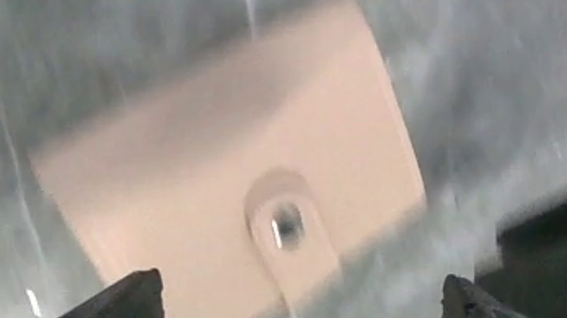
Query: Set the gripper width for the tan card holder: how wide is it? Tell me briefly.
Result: Probably around 10.9 cm.
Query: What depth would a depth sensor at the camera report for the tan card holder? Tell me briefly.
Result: 21.1 cm from the camera.
